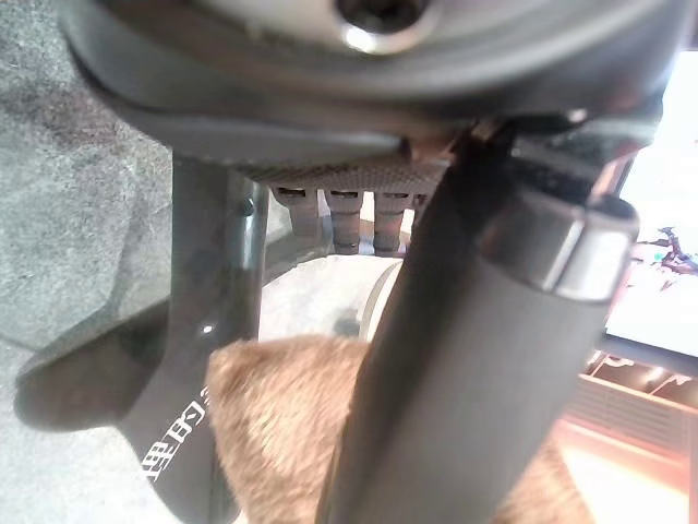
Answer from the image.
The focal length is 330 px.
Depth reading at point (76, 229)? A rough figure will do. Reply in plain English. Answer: About 19 inches from the camera.
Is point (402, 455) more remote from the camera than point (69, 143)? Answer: No
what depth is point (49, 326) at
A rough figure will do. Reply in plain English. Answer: The camera is 19 inches from point (49, 326).
